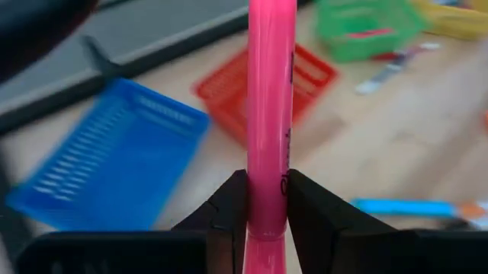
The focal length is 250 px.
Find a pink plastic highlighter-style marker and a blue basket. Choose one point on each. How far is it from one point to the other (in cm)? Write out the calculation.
Pink plastic highlighter-style marker: pixel (271, 12), depth ≈ 8.4 cm
Blue basket: pixel (99, 187), depth ≈ 26.5 cm
Gap across the image ≈ 19.3 cm
Depth gap = 26.5 - 8.4 = 18.1 cm
Total distance = √(gap across the image² + depth gap²) = √(19.3² + 18.1²) = 26.5 cm
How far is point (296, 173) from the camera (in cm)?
10.1
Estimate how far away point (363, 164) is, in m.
0.320
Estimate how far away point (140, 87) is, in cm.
26.5
